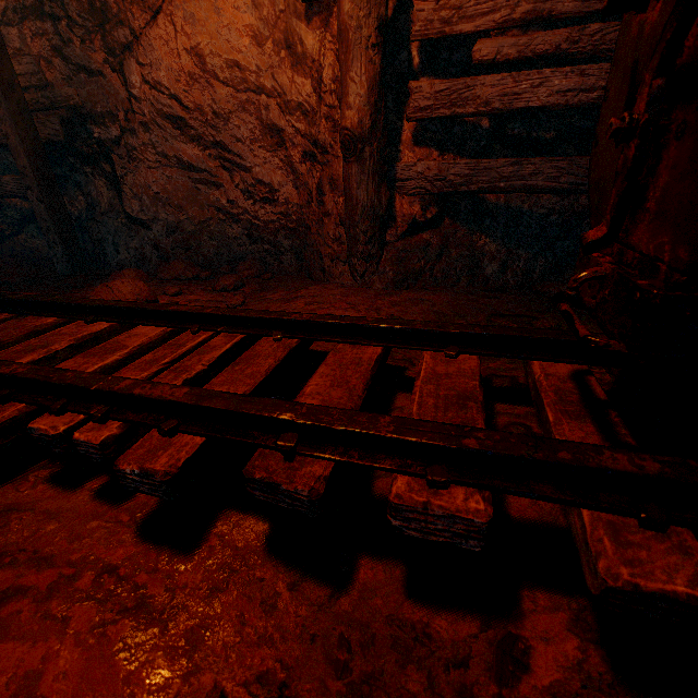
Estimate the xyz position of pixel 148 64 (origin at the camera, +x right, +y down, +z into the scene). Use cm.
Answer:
(-190, -270, 332)

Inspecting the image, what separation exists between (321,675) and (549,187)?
3122 millimetres

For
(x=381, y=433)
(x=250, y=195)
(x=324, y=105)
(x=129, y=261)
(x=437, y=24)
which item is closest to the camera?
(x=381, y=433)

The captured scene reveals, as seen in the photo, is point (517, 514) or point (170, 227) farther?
point (170, 227)

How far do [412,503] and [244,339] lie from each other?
1.24 m

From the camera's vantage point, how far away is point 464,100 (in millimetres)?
2572

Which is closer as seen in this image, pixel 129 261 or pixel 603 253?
pixel 603 253

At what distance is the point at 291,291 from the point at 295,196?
1.19 metres

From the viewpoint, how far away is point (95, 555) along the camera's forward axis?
3.28 ft

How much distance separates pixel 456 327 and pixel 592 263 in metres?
0.56

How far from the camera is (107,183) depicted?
4.12 meters

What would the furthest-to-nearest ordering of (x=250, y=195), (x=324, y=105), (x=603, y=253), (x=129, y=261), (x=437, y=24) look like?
(x=129, y=261) → (x=250, y=195) → (x=324, y=105) → (x=437, y=24) → (x=603, y=253)

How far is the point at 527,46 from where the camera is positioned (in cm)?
235

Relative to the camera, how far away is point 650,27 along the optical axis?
35.0 inches

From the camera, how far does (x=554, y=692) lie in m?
0.75

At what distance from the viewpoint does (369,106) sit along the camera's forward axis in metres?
2.47

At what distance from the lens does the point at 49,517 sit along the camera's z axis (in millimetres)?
1119

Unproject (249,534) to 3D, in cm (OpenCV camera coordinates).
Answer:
(-31, 57, 107)

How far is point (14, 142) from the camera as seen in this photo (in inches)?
140

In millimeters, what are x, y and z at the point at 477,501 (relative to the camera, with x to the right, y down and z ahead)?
(302, 358, 821)

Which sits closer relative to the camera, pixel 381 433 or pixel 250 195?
pixel 381 433

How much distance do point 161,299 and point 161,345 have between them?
109 cm

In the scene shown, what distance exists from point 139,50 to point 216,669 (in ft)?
15.3
